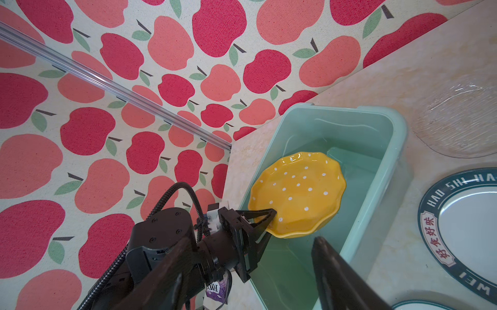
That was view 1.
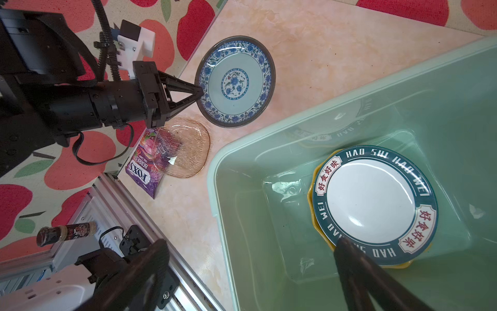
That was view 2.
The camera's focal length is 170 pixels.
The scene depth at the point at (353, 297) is 75 mm.
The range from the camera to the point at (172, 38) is 538 mm.
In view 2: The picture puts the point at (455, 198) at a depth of 284 mm.
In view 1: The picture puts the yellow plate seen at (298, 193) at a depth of 355 mm.
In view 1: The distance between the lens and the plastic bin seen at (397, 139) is 228 mm.
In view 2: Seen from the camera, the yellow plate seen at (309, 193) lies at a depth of 338 mm.
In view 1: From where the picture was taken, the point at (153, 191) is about 743 mm away.
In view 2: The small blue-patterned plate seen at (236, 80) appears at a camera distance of 315 mm.
